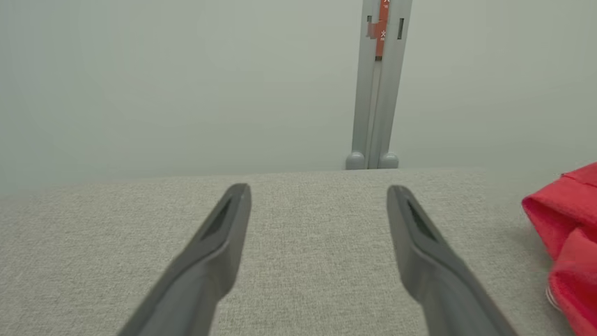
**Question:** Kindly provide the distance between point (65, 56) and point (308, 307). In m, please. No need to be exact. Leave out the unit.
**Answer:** 0.60

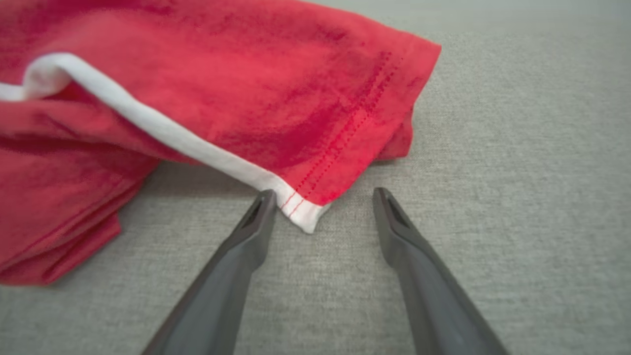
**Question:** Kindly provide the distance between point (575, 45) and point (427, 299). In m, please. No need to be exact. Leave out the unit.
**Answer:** 0.25

